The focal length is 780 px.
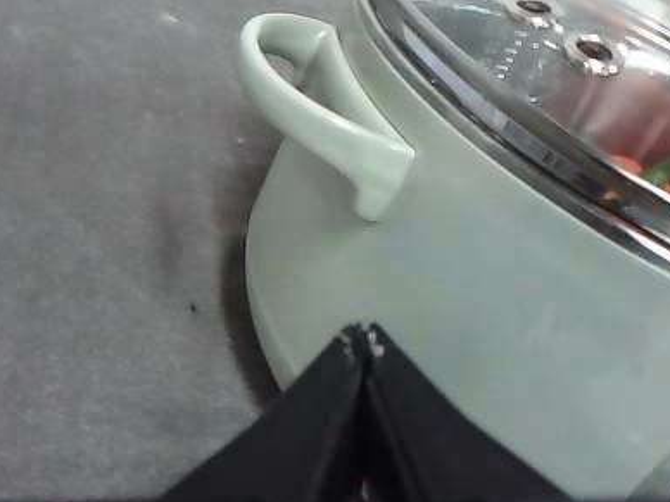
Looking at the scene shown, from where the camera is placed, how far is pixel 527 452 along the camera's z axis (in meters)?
0.205

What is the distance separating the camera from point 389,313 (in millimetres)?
218

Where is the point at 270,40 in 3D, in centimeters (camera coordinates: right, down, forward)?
(-2.0, -6.5, 23.7)

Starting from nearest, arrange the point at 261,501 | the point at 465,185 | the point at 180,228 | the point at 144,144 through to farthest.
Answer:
1. the point at 261,501
2. the point at 465,185
3. the point at 180,228
4. the point at 144,144

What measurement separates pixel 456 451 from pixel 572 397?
114 mm

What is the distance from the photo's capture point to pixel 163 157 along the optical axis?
0.373m

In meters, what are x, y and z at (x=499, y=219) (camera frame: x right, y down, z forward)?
(0.040, -0.008, 0.190)

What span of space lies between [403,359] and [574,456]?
10.3 cm

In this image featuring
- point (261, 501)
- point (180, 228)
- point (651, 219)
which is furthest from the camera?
point (180, 228)

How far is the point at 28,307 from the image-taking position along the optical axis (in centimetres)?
27.8

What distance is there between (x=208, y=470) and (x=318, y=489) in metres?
0.012

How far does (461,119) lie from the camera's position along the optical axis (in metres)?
0.194

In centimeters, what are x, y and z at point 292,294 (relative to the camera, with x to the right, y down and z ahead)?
(-1.3, 1.4, 25.1)

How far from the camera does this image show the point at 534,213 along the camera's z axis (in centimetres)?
18.4

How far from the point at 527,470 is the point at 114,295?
23.3 cm

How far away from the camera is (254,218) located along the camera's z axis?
299 millimetres

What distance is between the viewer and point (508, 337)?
19.7cm

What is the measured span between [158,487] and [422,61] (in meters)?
0.148

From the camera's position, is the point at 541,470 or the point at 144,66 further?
the point at 144,66

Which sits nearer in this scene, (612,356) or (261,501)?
(261,501)

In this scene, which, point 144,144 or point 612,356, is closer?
point 612,356

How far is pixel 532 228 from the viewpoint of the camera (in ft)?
0.608

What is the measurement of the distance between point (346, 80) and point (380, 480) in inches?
5.71
